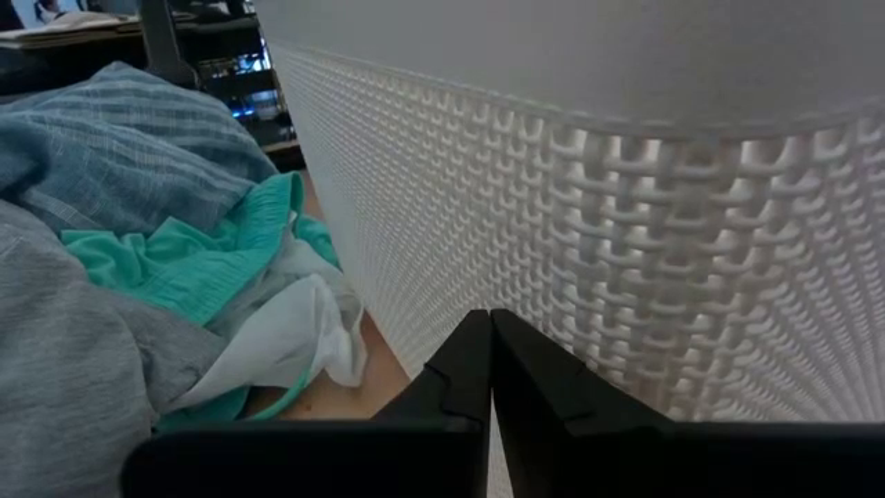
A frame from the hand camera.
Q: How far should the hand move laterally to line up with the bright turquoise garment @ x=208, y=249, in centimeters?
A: Left: 18.3 centimeters.
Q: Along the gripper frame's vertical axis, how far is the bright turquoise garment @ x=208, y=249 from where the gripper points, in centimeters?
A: Down: 5.6 centimeters.
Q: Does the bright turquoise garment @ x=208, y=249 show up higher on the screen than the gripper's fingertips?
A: Yes.
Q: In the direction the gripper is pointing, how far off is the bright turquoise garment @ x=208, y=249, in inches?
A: 8.1 inches.
